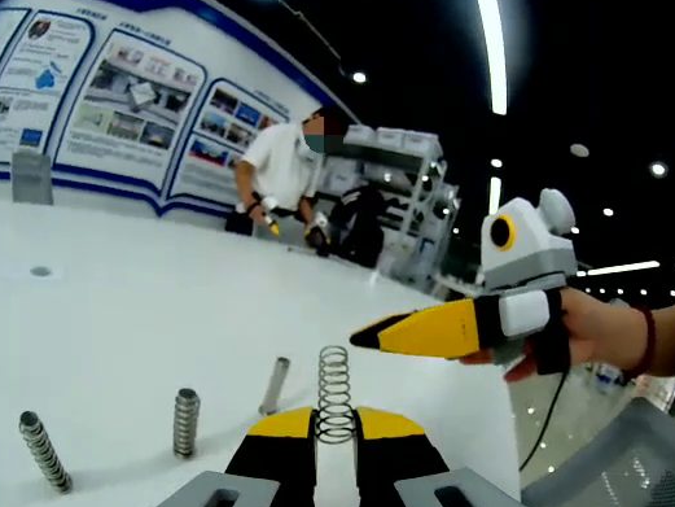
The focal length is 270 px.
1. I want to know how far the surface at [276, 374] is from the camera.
20 cm
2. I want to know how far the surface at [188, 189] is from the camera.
206 cm
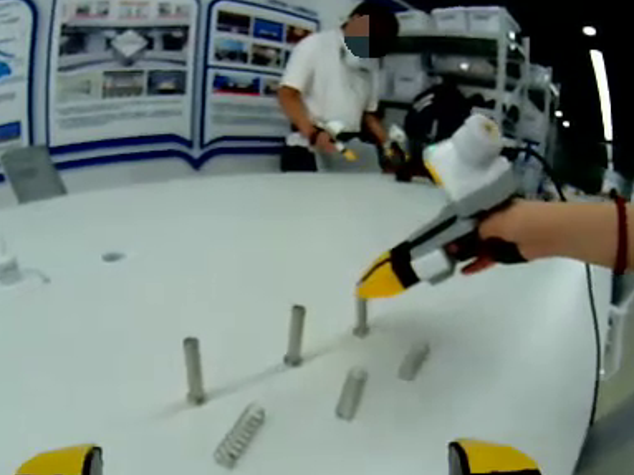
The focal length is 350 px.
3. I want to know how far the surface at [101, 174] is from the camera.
189 cm
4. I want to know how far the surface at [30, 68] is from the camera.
134 cm
